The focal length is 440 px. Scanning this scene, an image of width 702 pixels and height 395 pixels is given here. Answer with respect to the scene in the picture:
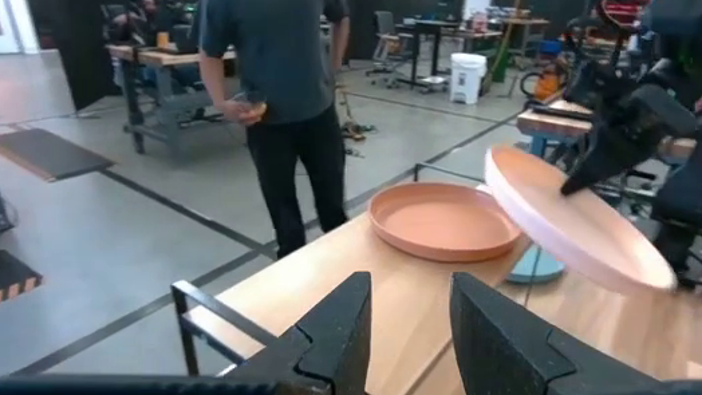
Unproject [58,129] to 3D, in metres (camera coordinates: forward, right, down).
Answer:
(4.432, -2.867, -0.665)

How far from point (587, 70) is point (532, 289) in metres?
0.36

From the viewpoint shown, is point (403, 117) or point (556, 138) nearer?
point (556, 138)

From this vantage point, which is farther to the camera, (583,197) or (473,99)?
(473,99)

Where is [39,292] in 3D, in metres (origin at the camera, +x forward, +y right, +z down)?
(2.062, -1.441, 0.443)

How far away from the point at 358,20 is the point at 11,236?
16.140 feet

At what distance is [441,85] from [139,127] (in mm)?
4070

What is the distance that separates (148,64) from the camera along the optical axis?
132.84 inches

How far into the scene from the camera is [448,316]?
0.38 meters

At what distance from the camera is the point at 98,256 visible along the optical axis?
92.88 inches

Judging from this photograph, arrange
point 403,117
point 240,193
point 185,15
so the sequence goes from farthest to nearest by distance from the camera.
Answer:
point 403,117 → point 185,15 → point 240,193

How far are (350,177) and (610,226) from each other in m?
3.00

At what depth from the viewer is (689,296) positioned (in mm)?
648

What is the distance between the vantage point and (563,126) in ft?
5.37

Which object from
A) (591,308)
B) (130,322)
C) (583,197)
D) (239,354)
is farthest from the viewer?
(130,322)

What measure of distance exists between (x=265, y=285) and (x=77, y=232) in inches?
104.60

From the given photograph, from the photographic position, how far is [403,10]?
589.5 centimetres

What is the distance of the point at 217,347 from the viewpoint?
352 millimetres

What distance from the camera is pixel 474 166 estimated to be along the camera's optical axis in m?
3.64

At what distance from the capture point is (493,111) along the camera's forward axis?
532.6cm

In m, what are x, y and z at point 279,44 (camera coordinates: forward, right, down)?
(1.539, -0.245, -0.527)

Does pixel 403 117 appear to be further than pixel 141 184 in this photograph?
Yes

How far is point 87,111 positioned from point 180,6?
7.487ft
